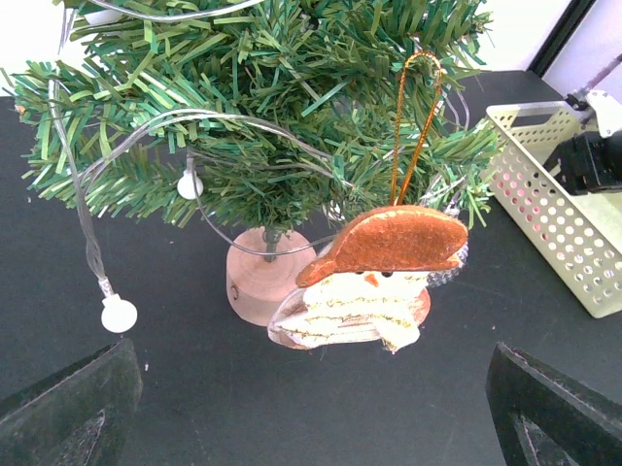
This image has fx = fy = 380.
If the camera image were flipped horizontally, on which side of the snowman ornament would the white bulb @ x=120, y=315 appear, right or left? right
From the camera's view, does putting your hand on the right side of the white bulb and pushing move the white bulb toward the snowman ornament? no
